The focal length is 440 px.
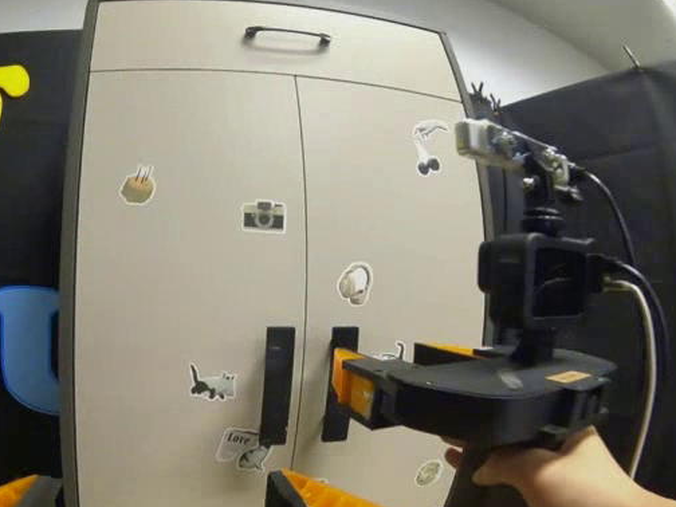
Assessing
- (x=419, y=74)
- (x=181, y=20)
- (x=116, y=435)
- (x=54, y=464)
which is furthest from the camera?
(x=54, y=464)

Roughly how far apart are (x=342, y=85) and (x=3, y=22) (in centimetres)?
107.5

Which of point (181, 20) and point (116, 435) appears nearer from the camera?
point (116, 435)

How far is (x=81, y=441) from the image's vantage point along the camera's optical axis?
0.371m

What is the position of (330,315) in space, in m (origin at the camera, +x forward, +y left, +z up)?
(0.490, 0.007, -0.079)

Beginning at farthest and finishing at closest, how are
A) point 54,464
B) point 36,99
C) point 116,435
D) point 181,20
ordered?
point 36,99 → point 54,464 → point 181,20 → point 116,435

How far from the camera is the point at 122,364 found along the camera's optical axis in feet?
1.308

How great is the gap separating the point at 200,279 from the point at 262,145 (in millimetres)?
192

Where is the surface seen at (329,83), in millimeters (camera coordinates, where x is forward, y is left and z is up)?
(532, -7, 249)

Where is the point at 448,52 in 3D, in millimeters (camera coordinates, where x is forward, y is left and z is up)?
(619, -214, 353)

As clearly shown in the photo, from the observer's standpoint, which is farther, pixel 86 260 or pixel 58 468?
pixel 58 468

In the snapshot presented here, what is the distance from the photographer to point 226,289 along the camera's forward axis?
44.9cm

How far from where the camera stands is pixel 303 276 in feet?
1.584

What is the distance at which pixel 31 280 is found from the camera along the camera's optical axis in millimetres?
688

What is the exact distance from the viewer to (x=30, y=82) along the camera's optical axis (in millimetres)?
733

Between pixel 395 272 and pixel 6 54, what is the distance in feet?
3.387

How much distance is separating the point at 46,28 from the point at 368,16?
919 mm

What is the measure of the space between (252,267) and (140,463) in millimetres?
288

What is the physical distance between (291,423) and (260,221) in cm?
26.4

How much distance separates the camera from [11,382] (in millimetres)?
643

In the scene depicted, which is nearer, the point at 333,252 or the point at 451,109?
the point at 333,252

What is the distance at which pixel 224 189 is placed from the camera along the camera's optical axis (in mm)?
462

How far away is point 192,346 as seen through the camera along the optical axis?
1.409 ft
